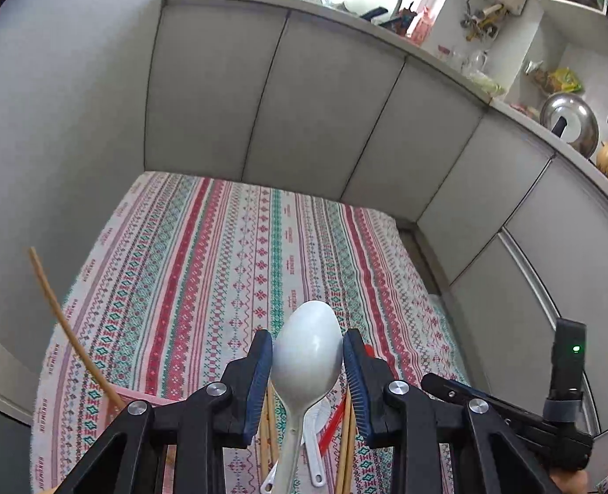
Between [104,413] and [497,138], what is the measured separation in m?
1.199

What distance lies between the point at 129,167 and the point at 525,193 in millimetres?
1320

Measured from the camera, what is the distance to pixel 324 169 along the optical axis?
1.003 m

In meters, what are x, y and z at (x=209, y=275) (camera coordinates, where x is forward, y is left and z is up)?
(0.372, 0.137, -0.039)

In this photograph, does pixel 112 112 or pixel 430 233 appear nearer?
pixel 112 112

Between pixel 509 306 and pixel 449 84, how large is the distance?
0.800 metres

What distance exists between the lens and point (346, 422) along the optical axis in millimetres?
269

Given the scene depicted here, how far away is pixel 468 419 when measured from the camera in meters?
0.056

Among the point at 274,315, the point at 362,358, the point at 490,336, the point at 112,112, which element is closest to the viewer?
the point at 362,358

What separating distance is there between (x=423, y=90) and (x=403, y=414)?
102.4 cm

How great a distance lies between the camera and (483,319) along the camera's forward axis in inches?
29.54

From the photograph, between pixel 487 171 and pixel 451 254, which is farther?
pixel 451 254

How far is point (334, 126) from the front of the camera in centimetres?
88.1

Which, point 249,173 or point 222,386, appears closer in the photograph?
point 222,386

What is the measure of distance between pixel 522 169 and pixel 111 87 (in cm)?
124.2

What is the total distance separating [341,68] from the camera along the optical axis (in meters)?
0.731

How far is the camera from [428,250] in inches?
44.00

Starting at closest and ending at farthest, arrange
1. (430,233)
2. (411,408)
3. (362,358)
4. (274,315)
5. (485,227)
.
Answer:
(411,408) < (362,358) < (274,315) < (485,227) < (430,233)

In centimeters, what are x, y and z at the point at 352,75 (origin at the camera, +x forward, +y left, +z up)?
(75.0, -15.5, 57.0)

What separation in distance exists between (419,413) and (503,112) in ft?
3.624

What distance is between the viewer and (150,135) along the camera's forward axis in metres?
0.818

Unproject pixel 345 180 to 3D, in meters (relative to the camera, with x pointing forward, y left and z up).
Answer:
(1.043, -0.165, 0.265)

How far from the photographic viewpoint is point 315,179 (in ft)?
3.385
